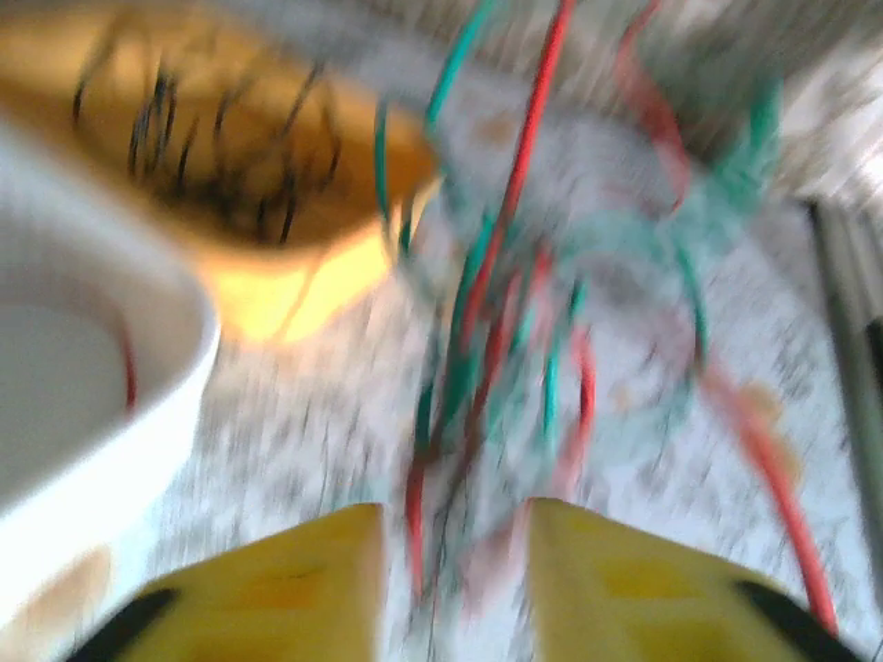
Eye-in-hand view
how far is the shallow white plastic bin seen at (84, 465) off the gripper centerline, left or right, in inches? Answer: Left 3.9in
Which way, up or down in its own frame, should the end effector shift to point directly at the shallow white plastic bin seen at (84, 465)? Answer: Down
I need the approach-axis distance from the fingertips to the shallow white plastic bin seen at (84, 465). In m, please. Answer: 0.044m
